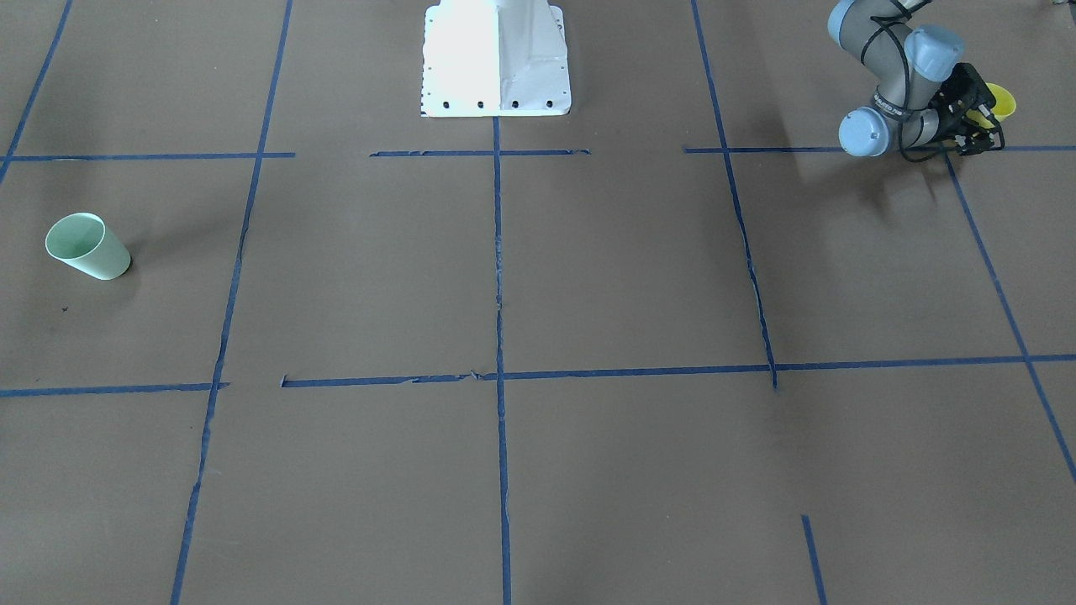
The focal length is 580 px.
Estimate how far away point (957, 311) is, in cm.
91.2
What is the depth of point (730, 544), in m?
0.755
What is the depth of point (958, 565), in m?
0.754
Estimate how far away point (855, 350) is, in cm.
87.8
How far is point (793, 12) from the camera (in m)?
1.177
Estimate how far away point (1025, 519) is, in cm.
78.5
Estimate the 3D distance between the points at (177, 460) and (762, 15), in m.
1.274
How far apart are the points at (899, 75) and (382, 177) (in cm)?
80.0
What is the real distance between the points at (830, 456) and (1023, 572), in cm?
26.7
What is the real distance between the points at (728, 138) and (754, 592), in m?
0.725
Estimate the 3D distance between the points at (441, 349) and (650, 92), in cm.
60.9
